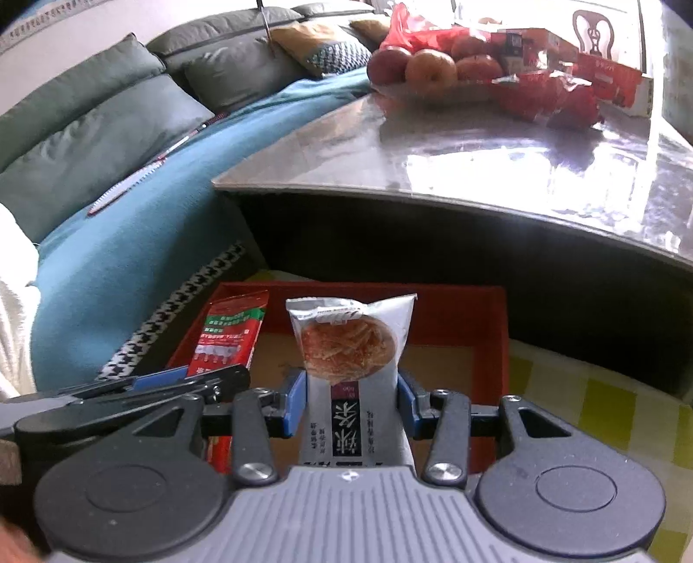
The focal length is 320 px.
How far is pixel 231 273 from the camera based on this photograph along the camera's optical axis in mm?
411

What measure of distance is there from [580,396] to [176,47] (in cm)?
141.0

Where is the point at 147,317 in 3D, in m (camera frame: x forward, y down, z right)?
(0.312, 0.020, -0.227)

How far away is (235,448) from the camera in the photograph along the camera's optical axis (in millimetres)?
63

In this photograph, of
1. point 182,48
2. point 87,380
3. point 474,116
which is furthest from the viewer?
point 182,48

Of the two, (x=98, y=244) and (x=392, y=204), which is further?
(x=98, y=244)

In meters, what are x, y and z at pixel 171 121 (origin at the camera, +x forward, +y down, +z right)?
(0.751, -0.534, -0.530)

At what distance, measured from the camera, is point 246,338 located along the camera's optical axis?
19.9cm

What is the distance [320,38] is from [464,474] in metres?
1.43

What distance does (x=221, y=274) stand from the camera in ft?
1.30

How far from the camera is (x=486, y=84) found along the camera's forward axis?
13.02 inches

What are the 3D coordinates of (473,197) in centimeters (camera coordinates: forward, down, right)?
(20.7, -7.2, 8.8)

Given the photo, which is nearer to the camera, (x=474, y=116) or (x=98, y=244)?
(x=98, y=244)

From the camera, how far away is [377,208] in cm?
25.4

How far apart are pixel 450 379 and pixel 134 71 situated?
118.4 cm

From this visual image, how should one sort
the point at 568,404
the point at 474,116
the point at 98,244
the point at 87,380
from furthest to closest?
the point at 474,116 > the point at 98,244 > the point at 87,380 > the point at 568,404

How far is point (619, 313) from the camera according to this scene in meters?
0.18

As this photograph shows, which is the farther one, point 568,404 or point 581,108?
point 581,108

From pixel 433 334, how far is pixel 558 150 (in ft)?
0.74

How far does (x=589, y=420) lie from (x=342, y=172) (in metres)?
0.31

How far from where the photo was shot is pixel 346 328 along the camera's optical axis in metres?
0.13

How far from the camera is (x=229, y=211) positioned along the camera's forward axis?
0.38 metres

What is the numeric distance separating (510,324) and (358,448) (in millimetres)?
211
